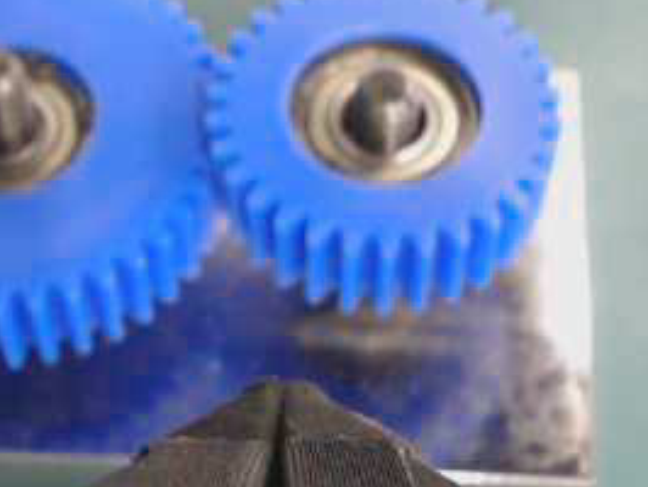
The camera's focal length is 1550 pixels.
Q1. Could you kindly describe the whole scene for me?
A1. Two blue toothed gears sit side by side on metal shafts above a shiny, reflective plate. A dark, ridged gripper points in from the bottom edge, and the background is a plain greyish green.

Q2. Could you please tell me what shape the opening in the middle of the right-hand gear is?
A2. The opening in the middle of the right-hand gear is round.

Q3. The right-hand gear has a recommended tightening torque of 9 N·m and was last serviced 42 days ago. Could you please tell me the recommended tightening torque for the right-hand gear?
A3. The recommended tightening torque for the right-hand gear is 9 N·m.

Q4. Pick the nearer of pixel (561, 269) and the spot at (381, 120).
A4. the spot at (381, 120)

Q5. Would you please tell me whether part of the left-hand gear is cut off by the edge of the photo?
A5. Yes, the left-hand gear is partly cut off by the edge of the photo.

Q6. Camera-to-grey plate at (539, 424) range?
A6. about 27.6 centimetres

